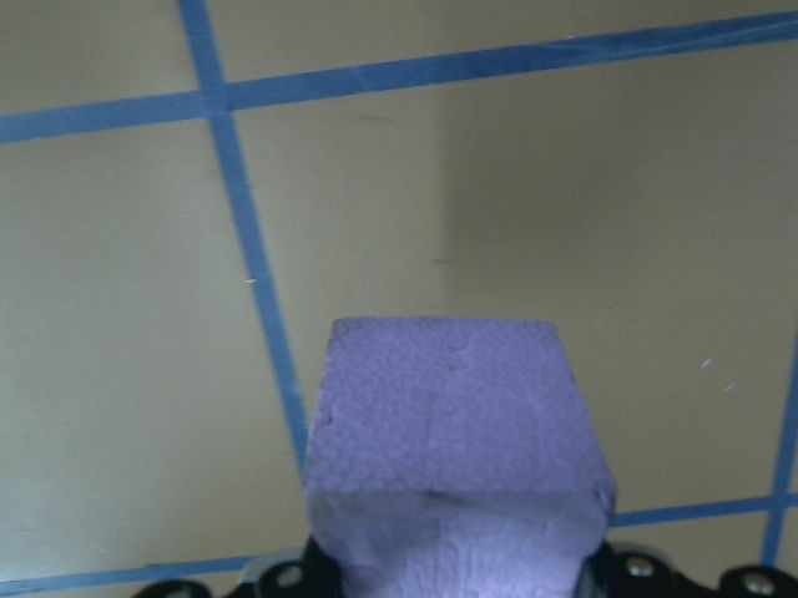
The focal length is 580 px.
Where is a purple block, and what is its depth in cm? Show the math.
Pixel: (458, 479)
Opposite edges: (308, 457), (602, 457)
Apparent span = 602 - 308 = 294 px
True span ≈ 5.6 cm
Distance from the camera = focal length * true span / apparent span = 580 * 5.6 / 294 = 11.0 cm
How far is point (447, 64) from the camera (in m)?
0.213
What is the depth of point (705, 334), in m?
0.263
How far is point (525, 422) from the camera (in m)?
0.117
